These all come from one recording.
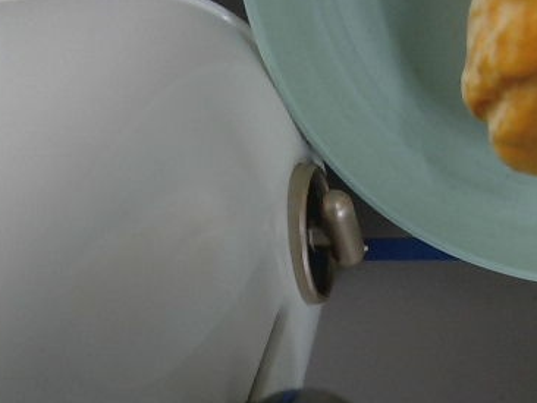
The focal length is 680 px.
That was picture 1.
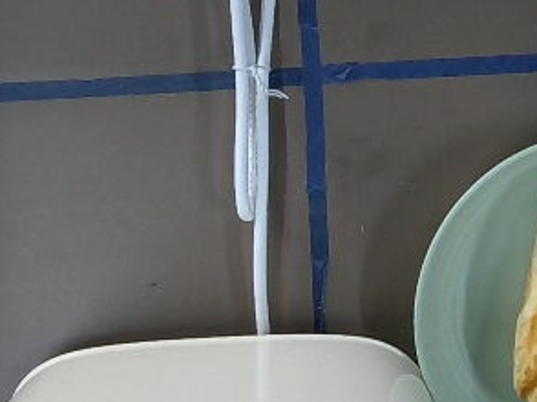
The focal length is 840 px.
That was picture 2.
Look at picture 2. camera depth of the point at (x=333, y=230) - 0.464 metres
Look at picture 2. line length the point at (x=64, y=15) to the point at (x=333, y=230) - 0.183 metres
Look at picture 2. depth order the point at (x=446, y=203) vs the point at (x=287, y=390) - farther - the point at (x=446, y=203)
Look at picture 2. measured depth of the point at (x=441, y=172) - 0.458 metres
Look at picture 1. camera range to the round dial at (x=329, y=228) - 0.187 metres
